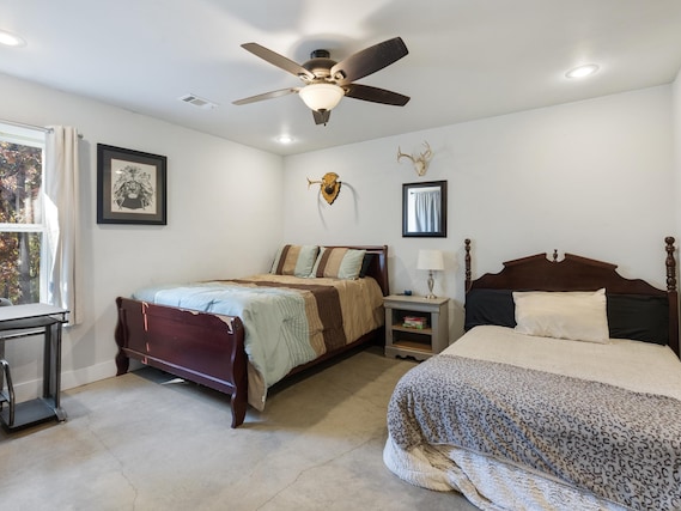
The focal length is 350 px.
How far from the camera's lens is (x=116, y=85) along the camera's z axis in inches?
108

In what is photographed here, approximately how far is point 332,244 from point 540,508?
353cm

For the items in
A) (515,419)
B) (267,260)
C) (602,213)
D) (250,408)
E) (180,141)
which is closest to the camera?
(515,419)

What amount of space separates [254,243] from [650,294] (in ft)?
13.3

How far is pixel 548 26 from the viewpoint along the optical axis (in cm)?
212

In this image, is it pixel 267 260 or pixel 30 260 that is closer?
pixel 30 260

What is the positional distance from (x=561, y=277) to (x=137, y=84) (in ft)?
12.9

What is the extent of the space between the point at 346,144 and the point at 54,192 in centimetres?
314

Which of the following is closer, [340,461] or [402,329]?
[340,461]

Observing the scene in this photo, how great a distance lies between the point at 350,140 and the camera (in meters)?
4.42

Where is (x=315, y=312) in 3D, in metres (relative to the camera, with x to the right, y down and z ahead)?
(-0.22, 0.50, 3.04)

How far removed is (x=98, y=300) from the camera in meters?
3.09

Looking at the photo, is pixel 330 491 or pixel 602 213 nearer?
pixel 330 491

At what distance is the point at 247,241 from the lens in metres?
4.58

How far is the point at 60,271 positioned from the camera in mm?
2736

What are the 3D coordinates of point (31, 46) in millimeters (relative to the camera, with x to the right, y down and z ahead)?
(-1980, -1342, 2170)

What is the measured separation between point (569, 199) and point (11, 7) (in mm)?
4191

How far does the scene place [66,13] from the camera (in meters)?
1.87

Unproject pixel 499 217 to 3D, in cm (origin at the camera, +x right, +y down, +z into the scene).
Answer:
(159, -38, 362)

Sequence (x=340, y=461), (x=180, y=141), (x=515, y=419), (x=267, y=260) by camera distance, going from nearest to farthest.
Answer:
1. (x=515, y=419)
2. (x=340, y=461)
3. (x=180, y=141)
4. (x=267, y=260)

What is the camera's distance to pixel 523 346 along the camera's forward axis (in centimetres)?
252

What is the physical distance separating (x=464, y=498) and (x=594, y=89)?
3211 millimetres

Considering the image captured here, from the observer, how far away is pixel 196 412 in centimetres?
251
